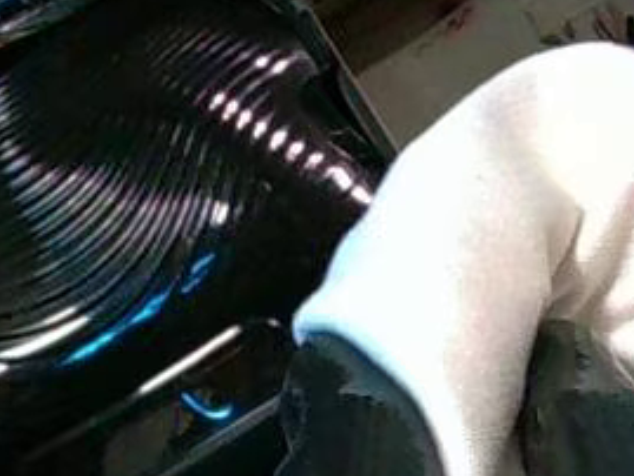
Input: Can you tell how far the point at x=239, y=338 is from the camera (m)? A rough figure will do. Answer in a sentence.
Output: From the lens, the point at x=239, y=338 is about 0.71 m away.
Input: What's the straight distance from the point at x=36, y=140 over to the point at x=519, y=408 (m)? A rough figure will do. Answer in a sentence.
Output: The distance of the point at x=36, y=140 from the point at x=519, y=408 is about 0.66 m.
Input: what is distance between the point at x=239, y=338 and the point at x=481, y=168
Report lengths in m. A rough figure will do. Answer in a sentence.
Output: The Euclidean distance from the point at x=239, y=338 to the point at x=481, y=168 measures 0.63 m.
